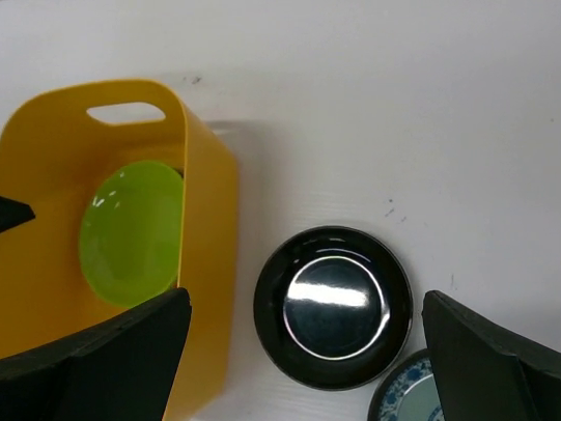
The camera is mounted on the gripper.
| the yellow plastic bin at column 56, row 155 left-right offset (centimeters; count left as positive) | 27 |
| lateral correction for the lime green plate at column 132, row 218 | left |
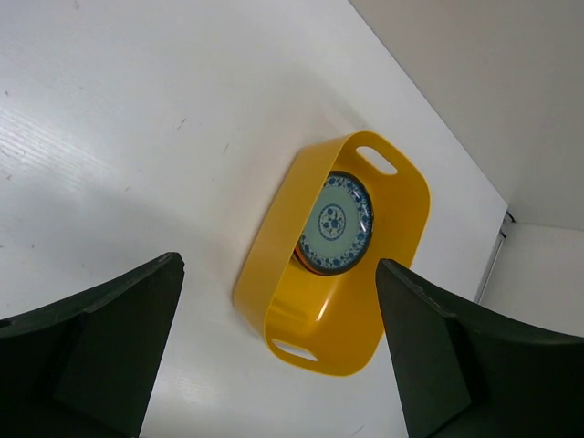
| the plate at column 335, row 237 left-right offset (centimeters; count left as positive) | -7 |
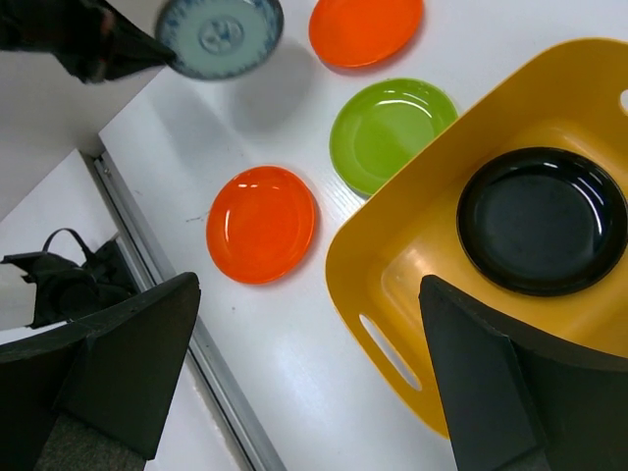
| the orange plate at column 262, row 215 left-right offset (centimeters; use signs: + is left) | 7 |
